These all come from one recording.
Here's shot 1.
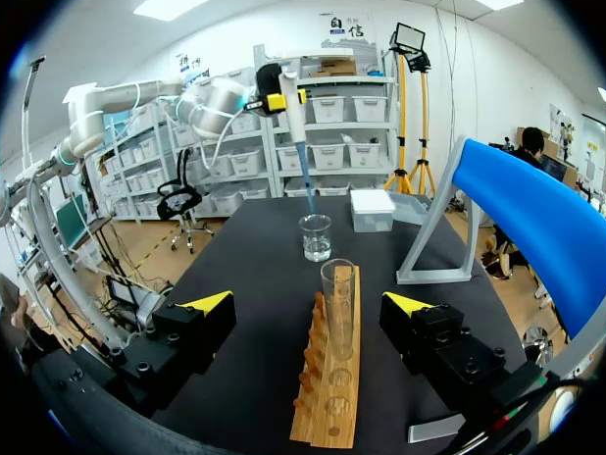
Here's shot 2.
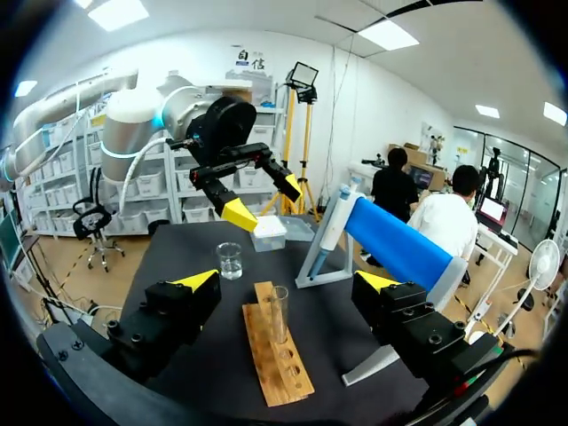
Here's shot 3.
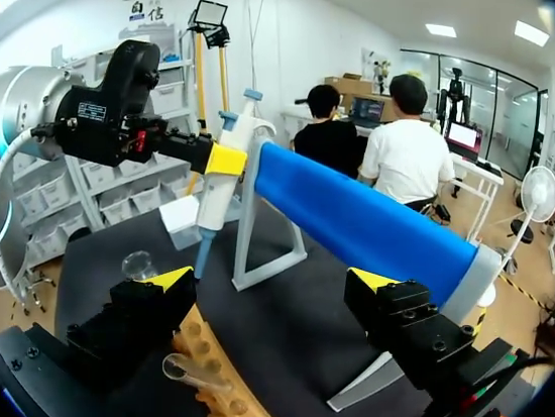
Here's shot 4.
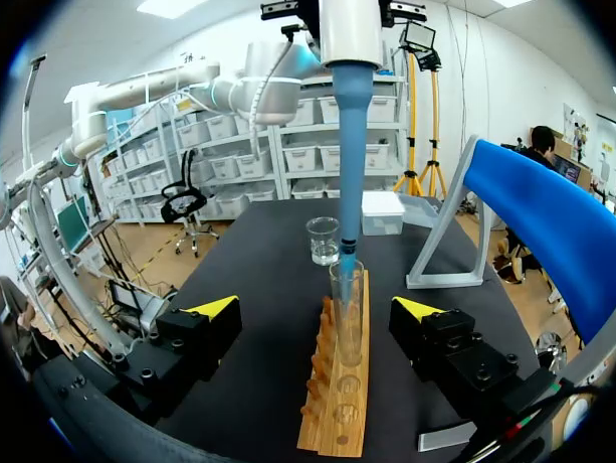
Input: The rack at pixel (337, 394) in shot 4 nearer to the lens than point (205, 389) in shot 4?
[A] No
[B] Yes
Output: [B] Yes
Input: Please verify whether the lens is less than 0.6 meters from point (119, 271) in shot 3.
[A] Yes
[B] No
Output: [A] Yes
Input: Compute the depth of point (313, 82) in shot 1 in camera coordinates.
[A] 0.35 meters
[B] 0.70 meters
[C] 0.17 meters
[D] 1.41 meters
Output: [D] 1.41 meters
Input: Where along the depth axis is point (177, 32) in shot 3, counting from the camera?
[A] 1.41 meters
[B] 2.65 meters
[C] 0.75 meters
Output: [A] 1.41 meters
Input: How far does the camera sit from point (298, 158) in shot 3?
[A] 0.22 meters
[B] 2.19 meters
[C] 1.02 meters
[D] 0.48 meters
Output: [A] 0.22 meters
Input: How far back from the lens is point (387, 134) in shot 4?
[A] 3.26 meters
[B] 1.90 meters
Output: [B] 1.90 meters
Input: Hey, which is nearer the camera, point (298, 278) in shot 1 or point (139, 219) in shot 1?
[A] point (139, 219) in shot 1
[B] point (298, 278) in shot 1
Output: [B] point (298, 278) in shot 1
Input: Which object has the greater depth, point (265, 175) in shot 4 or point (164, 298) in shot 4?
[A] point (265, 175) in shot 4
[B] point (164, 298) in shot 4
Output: [A] point (265, 175) in shot 4
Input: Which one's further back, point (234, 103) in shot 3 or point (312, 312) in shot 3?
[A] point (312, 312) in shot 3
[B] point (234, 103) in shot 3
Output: [B] point (234, 103) in shot 3
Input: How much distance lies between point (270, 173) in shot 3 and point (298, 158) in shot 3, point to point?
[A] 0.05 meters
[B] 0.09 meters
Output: [A] 0.05 meters
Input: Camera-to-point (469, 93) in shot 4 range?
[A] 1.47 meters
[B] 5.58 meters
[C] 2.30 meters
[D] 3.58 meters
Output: [A] 1.47 meters
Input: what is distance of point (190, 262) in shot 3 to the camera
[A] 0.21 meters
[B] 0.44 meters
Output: [B] 0.44 meters
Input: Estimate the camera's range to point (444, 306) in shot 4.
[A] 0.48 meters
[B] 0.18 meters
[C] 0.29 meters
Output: [C] 0.29 meters
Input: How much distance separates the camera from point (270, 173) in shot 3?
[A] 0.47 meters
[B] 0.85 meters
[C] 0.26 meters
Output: [C] 0.26 meters
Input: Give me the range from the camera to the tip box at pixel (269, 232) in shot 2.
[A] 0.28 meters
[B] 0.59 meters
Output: [B] 0.59 meters
